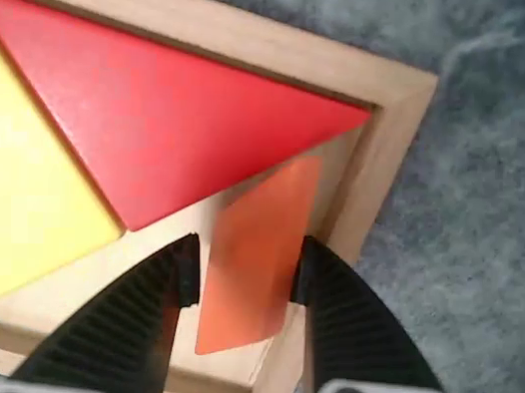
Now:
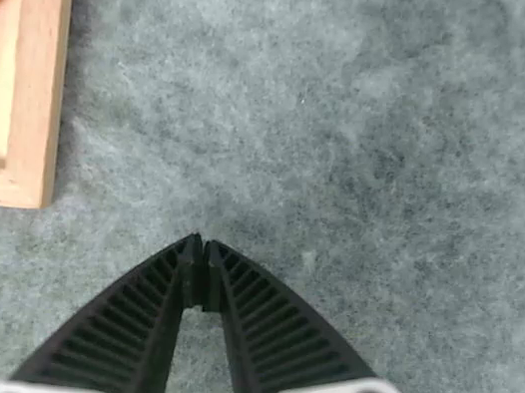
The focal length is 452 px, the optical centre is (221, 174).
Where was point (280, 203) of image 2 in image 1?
out of view
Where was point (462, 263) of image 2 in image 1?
out of view
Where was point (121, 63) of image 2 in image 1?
hidden
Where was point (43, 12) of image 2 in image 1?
hidden
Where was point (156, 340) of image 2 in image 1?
on the gripper
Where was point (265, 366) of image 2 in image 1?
on the gripper
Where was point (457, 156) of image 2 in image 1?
out of view
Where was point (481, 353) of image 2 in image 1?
out of view
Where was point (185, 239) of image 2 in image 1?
on the gripper
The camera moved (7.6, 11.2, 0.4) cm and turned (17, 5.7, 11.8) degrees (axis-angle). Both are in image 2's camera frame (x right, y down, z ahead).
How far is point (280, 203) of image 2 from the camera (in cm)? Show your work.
Match in image 1: out of view, so can't triangulate
Estimated depth ≈ 13.5 cm
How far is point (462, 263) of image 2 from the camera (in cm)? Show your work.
Match in image 1: out of view, so can't triangulate
Estimated depth ≈ 14.2 cm
